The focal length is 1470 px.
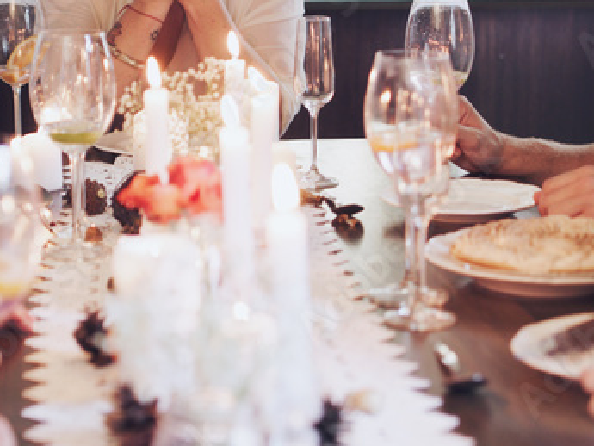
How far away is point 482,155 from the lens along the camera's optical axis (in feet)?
7.23

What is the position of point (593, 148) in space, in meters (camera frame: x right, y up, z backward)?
(0.47, 0.12, -2.36)

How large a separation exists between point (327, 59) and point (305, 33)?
0.17 ft

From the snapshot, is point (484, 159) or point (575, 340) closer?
point (575, 340)

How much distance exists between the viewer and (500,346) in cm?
140

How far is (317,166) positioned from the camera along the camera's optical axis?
227 cm

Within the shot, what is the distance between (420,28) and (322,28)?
0.20 meters

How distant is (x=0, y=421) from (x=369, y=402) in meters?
0.29

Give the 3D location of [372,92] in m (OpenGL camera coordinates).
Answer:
(0.07, 0.13, -1.43)

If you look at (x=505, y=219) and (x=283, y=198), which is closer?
(x=283, y=198)

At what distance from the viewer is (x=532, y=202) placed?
199cm

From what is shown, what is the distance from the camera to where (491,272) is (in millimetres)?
1556

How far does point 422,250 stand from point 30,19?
2.92 feet

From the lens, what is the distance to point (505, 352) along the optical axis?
4.53 ft

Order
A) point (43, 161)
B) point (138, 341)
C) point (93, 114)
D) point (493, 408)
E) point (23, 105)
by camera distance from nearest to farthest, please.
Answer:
1. point (138, 341)
2. point (493, 408)
3. point (93, 114)
4. point (43, 161)
5. point (23, 105)

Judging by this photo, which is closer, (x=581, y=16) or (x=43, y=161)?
(x=43, y=161)

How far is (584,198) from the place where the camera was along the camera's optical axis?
1823 mm

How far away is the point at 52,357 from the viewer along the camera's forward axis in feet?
4.42

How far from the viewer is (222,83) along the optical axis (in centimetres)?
192

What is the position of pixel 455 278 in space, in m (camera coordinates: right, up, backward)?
(0.18, -0.06, -1.65)

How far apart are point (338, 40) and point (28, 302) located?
2.29 meters

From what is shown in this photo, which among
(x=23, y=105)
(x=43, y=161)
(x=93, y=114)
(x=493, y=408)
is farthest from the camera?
(x=23, y=105)

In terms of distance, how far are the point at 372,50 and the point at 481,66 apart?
28cm
